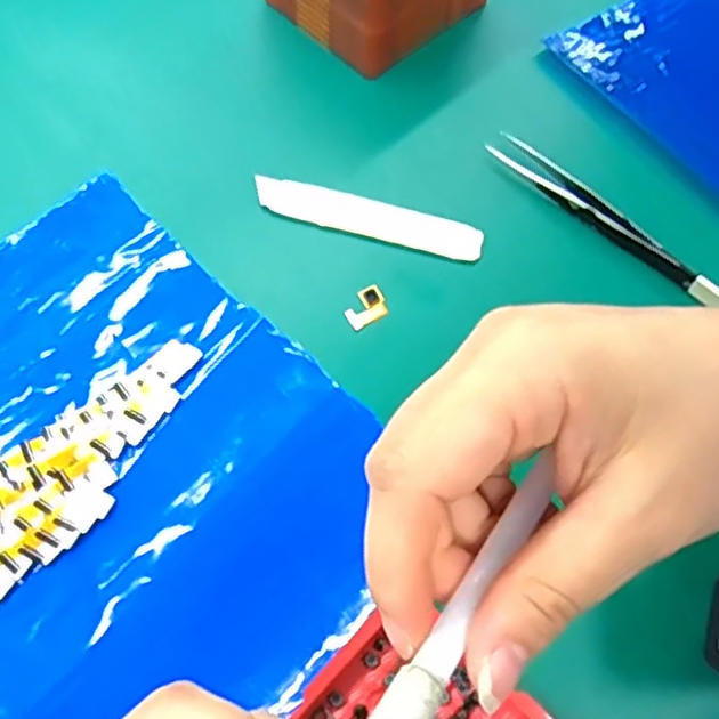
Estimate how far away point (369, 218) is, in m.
0.328
